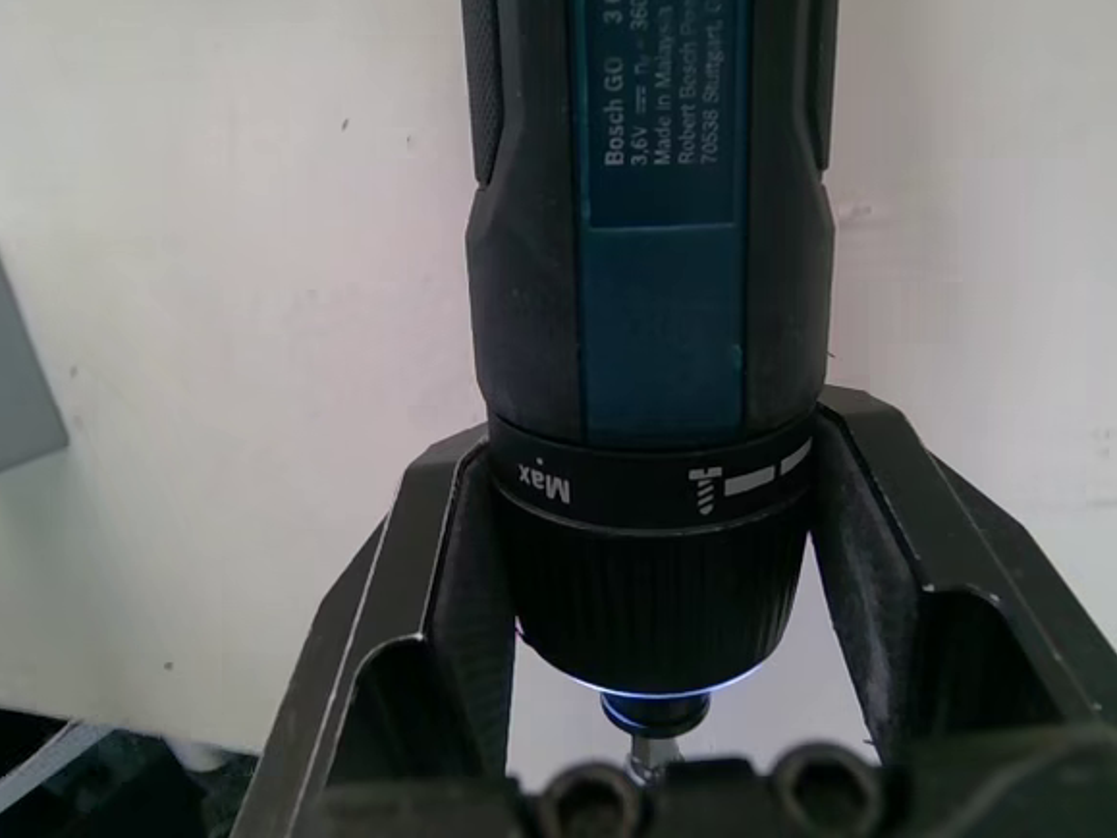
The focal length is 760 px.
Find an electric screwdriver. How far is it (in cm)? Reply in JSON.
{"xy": [651, 47], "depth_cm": 6.2}
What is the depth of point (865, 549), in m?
0.07
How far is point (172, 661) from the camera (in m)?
0.25
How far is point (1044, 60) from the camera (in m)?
0.11
